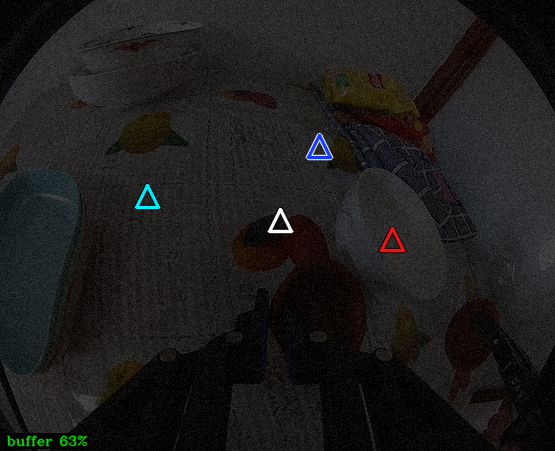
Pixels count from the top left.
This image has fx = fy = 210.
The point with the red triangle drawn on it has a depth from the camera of 19 cm.
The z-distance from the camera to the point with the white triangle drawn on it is 18 cm.
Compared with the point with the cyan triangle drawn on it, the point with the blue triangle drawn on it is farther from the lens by 10 cm.
